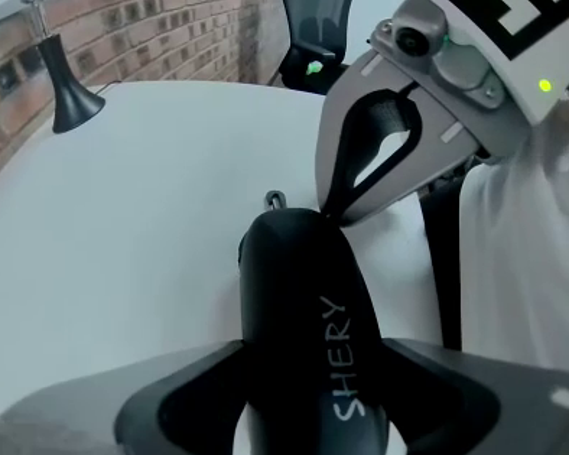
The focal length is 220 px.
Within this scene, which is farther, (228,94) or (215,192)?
(228,94)

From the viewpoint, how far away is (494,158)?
7.6 cm

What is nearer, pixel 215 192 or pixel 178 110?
pixel 215 192

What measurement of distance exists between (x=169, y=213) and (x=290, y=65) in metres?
1.09

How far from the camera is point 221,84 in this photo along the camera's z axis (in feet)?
1.04

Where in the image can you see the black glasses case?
[306, 361]

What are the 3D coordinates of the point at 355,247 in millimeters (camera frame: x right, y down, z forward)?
(58, 17, 170)

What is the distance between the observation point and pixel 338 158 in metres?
0.13

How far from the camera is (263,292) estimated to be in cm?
11.0

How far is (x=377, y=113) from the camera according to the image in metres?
0.13

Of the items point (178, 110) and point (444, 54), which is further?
point (178, 110)

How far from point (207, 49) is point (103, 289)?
958 mm

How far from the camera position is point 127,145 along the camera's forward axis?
22.4 centimetres

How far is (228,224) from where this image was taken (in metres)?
0.17

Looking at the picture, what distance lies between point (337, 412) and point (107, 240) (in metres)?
0.20

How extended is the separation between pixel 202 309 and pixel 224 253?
0.04m

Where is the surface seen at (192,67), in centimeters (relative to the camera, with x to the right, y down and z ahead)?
(-34.4, -58.4, 67.4)

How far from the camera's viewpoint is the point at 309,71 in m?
0.97
